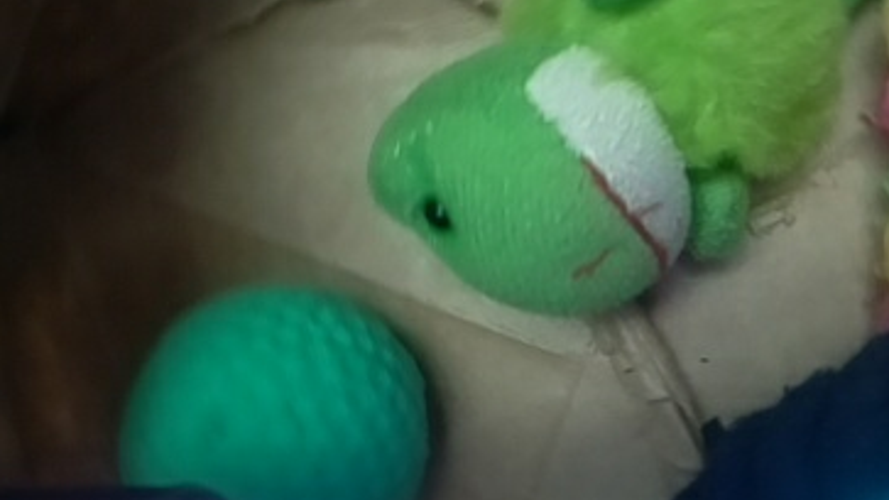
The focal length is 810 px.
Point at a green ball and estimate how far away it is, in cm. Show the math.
Position in the image: (277, 400)
Opposite edges: (160, 344), (414, 496)
Size in the image = √((414 - 160)² + (496 - 344)²) = 296 px
True size ≈ 3.8 cm
Distance = focal length · true size / size in the image = 810 · 3.8 / 296 = 10.4 cm
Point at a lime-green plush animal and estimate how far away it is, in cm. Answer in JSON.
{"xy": [660, 77], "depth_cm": 8.8}
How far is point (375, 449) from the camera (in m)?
0.10
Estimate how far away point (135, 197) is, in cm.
13.3
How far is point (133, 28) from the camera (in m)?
0.13
